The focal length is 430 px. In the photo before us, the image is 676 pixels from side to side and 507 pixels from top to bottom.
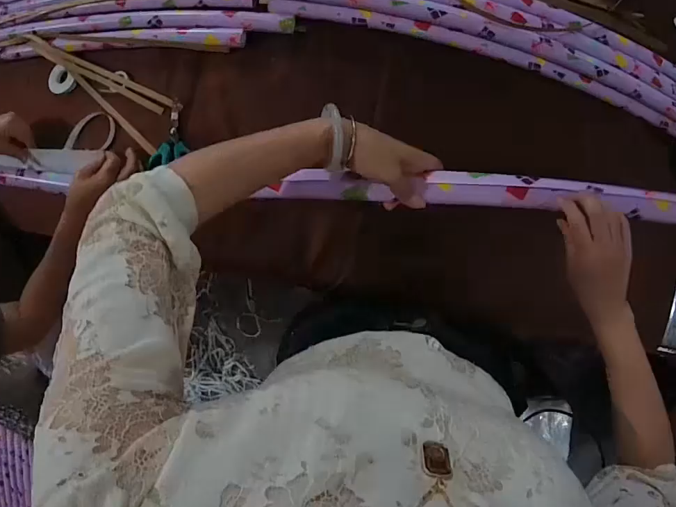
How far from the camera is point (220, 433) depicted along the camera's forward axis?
0.641 feet

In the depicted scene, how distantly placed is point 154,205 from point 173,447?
190 mm

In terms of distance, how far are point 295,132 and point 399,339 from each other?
0.21 metres

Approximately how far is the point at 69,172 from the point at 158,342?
0.48 meters

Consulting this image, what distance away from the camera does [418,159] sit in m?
0.42

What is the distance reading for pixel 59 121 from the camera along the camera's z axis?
0.56m

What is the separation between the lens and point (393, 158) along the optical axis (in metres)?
0.40

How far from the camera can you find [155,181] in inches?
12.08

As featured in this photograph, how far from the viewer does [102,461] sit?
15.9cm

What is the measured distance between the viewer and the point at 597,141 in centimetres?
86.5

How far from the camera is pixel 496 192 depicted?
0.42m

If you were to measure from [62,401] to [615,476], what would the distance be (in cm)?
46.7

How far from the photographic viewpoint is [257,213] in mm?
603

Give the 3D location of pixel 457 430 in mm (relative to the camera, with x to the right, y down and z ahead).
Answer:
(80, 114, 255)

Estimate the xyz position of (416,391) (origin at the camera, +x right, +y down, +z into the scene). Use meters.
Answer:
(0.054, 0.092, 0.274)

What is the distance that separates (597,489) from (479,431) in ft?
0.66

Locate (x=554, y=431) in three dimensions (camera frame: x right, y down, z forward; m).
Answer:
(0.491, 0.382, 0.800)
